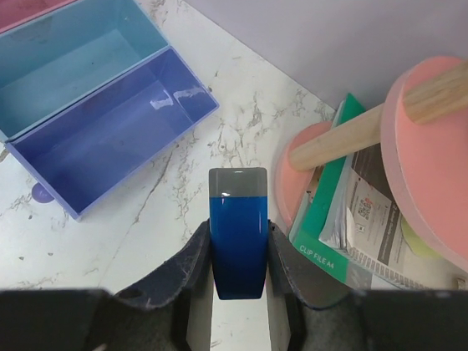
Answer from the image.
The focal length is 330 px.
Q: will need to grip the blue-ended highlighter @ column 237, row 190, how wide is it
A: Approximately 2.2 centimetres.
